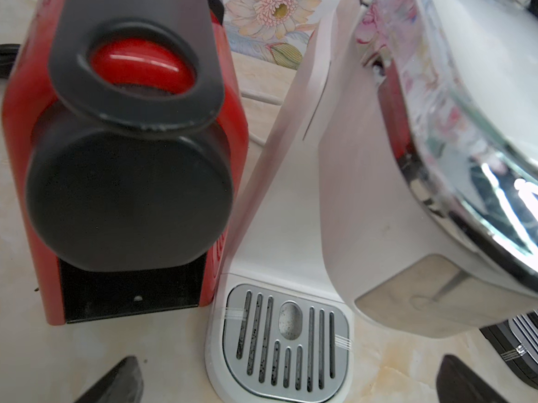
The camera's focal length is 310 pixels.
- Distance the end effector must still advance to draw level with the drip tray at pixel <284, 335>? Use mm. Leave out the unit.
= 107
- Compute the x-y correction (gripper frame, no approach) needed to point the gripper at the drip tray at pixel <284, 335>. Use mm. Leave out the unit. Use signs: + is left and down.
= 5, 109
